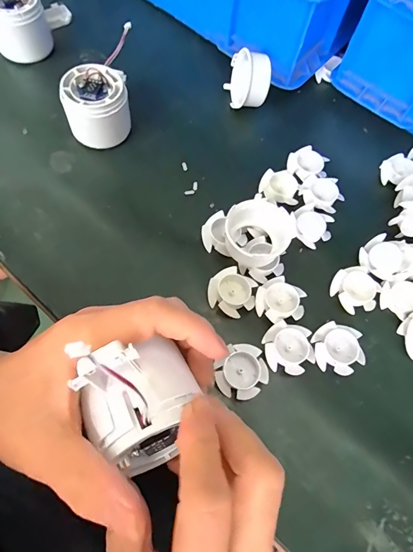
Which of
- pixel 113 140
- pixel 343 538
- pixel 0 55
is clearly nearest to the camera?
pixel 343 538

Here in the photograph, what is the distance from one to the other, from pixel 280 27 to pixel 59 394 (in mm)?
381

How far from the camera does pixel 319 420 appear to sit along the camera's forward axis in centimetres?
26.8

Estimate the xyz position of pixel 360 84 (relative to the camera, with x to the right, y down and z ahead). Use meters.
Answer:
(0.168, -0.209, 0.383)

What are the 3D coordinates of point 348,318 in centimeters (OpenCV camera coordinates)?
(12.3, 3.7, 30.4)

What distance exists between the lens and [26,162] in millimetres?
342

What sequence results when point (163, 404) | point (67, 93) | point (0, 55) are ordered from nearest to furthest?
1. point (163, 404)
2. point (67, 93)
3. point (0, 55)

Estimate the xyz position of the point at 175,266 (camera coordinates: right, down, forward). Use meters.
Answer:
(-0.027, -0.008, 0.305)

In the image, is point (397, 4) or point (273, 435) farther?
point (397, 4)

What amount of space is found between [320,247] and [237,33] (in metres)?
0.257

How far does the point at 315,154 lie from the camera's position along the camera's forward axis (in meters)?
0.354

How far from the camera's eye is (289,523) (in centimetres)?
24.0

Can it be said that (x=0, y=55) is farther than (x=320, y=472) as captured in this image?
Yes

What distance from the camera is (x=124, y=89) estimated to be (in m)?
0.319

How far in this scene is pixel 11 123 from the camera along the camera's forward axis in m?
0.358

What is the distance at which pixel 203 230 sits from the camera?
1.026ft

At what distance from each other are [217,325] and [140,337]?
0.439 feet

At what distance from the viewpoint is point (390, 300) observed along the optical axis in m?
0.302

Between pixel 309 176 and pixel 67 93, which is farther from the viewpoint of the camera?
pixel 309 176

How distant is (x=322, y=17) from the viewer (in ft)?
1.240

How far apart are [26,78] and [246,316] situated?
0.351 metres

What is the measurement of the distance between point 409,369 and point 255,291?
0.466 feet

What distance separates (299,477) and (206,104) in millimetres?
370
